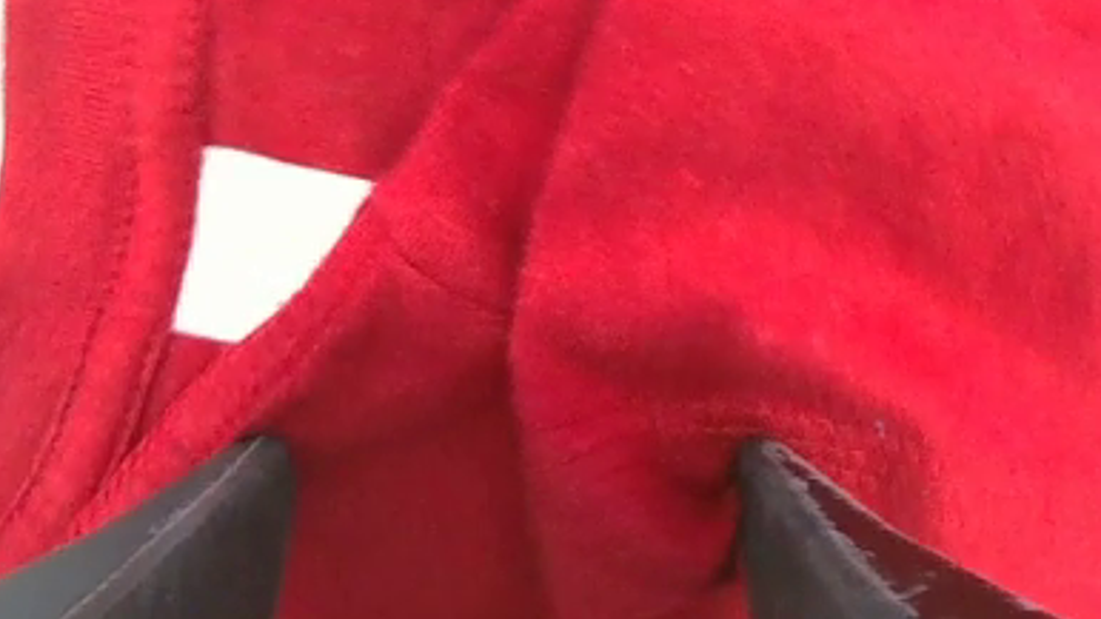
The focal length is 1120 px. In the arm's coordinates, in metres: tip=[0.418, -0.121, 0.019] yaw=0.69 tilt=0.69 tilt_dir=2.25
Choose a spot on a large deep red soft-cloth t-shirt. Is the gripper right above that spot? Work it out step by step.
Large deep red soft-cloth t-shirt: at (879, 29)
Spot straight below the gripper: (510, 463)
Error right in the image ≈ 0.045 m
Error up in the image ≈ 0.056 m
Image right, in the arm's axes = (cos(yaw), sin(yaw)) = (cos(0.69), sin(0.69)) = (0.771, 0.637)
Image up, in the arm's axes = (-sin(yaw), cos(yaw)) = (-0.637, 0.771)
Move = error right · image right + error up · image up = 0.045 · (0.771, 0.637) + 0.056 · (-0.637, 0.771) = (-0.001, 0.072) m
Goal = tip + move = (0.418, -0.121) + (-0.001, 0.072) = (0.417, -0.049) m
Length of the move = √((-0.001)² + 0.072²) = 0.072 m
Lined up (within 0.02 m)? 0.072 ≥ 0.02, so no
